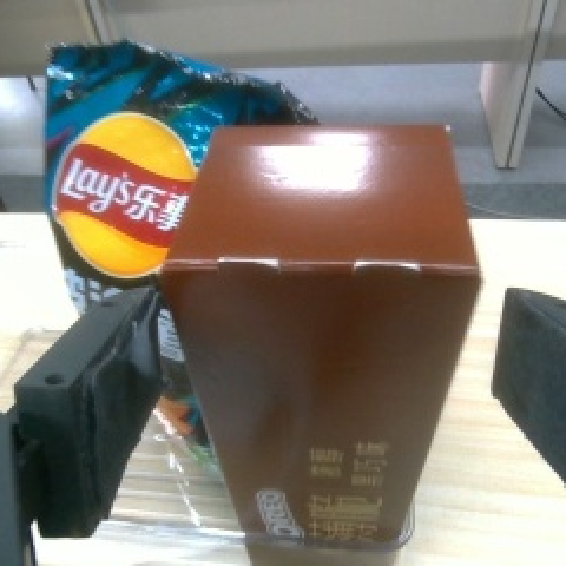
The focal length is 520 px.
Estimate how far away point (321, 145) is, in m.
0.109
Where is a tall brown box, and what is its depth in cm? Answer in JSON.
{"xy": [319, 267], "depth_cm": 8.3}
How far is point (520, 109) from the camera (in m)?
1.437
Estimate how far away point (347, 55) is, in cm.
142.2
